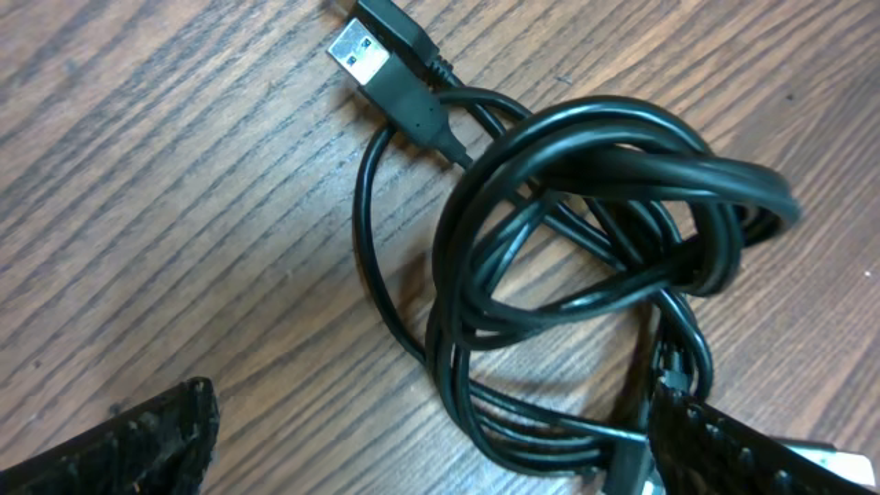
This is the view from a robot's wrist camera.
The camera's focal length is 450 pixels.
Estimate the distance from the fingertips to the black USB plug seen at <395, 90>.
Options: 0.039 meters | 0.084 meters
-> 0.084 meters
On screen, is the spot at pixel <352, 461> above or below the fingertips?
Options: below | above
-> below
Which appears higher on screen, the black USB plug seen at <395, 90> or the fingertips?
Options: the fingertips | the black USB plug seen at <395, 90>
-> the black USB plug seen at <395, 90>
